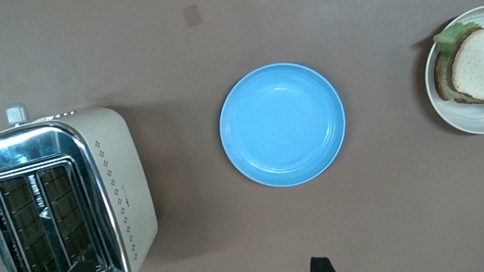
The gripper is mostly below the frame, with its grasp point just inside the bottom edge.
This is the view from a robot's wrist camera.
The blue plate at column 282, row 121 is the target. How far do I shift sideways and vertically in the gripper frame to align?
Move 3.8 inches to the right and 1.5 inches up.
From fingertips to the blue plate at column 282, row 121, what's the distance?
Around 17.3 inches to the blue plate at column 282, row 121.
